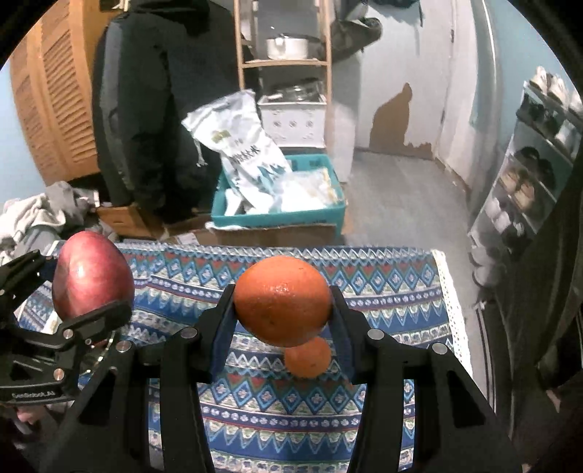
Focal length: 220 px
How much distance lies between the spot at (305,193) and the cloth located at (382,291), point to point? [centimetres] Roughly 32.9 centimetres.
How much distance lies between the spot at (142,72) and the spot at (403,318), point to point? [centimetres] Roughly 83.7 centimetres.
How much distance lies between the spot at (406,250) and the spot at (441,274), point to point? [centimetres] Roughly 9.1 centimetres.
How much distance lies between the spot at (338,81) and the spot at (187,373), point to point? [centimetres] Roughly 108.5 centimetres.
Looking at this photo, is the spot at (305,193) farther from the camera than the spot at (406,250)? yes
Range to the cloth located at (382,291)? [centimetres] The cloth located at (382,291) sits about 37.3 centimetres away.
